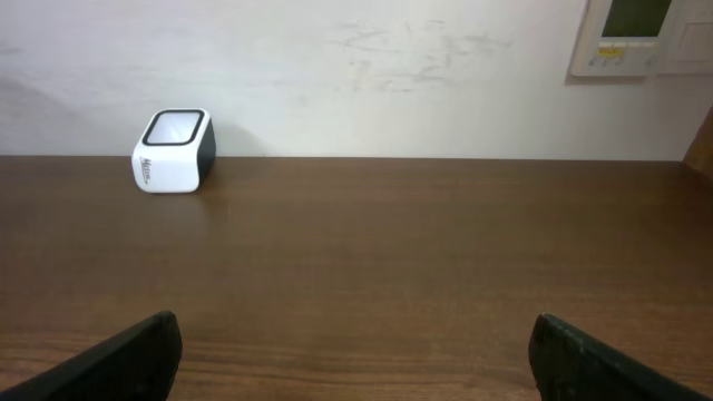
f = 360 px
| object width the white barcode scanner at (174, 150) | 0.114 meters. |
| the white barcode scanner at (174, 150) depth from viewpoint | 0.491 meters. |
